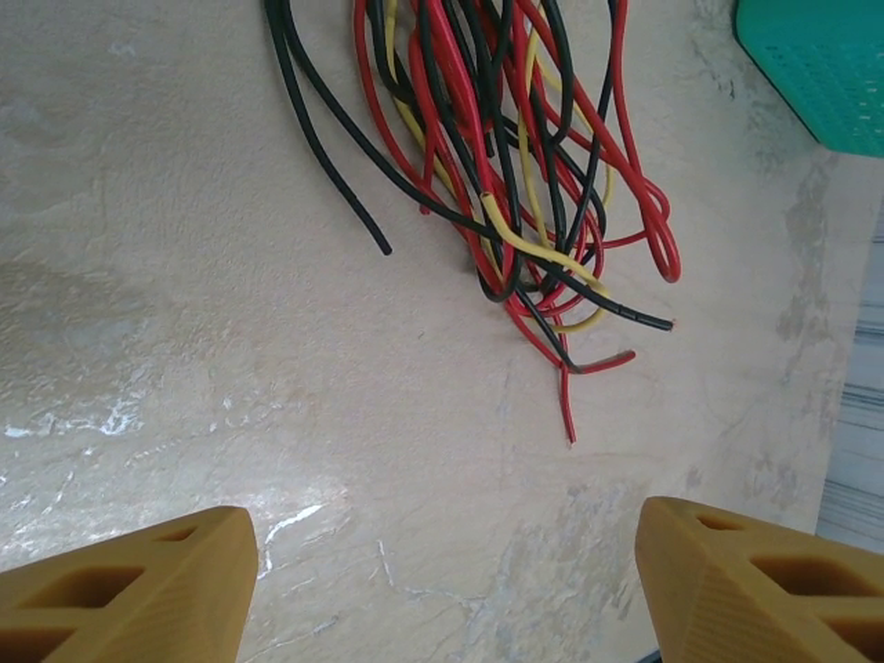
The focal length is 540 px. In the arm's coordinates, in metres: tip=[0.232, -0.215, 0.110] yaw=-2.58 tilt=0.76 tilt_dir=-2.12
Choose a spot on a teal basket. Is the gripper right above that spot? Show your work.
Teal basket: pixel (818, 49)
Going straight down, the gripper lands at: (240, 404)
Gap right in the image ≈ 0.300 m
Gap up in the image ≈ 0.157 m
Image right, in the arm's axes = (cos(yaw), sin(yaw)) = (cos(-2.58), sin(-2.58)) = (-0.846, -0.533)
Image up, in the arm's axes = (-sin(yaw), cos(yaw)) = (0.533, -0.846)
Move = gap right · image right + gap up · image up = 0.300 · (-0.846, -0.533) + 0.157 · (0.533, -0.846) = (-0.170, -0.293) m
Goal = tip + move = (0.232, -0.215) + (-0.170, -0.293) = (0.062, -0.508) m
Distance to move = √((-0.170)² + (-0.293)²) = 0.339 m
Lined up (within 0.02 m)? 0.339 ≥ 0.02, so no
